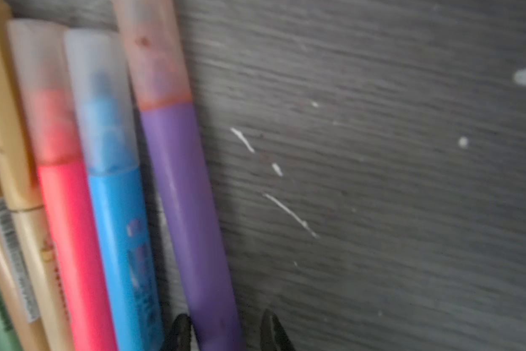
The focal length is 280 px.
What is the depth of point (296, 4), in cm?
7.6
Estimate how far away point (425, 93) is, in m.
0.08
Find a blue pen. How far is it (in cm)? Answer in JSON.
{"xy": [122, 238], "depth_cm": 8.4}
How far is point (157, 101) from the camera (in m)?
0.07
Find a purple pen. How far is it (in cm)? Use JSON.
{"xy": [187, 195], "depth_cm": 7.9}
